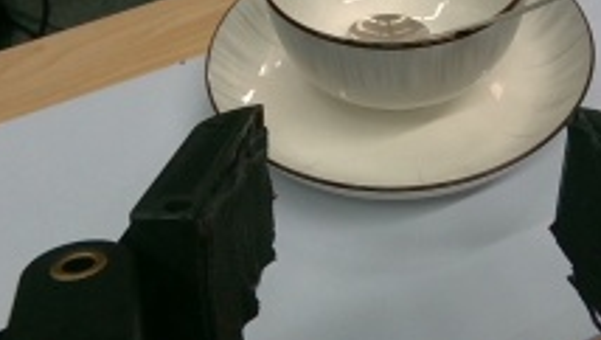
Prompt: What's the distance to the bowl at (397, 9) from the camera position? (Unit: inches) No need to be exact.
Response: 12 inches

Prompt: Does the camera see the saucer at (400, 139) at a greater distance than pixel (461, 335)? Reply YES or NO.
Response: YES

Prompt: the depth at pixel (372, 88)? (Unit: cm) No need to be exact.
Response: 24 centimetres

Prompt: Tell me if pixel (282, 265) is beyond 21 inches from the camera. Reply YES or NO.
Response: NO

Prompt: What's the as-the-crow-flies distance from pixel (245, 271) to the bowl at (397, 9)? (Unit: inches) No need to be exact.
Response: 9 inches

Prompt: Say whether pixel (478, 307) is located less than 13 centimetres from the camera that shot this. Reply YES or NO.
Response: NO

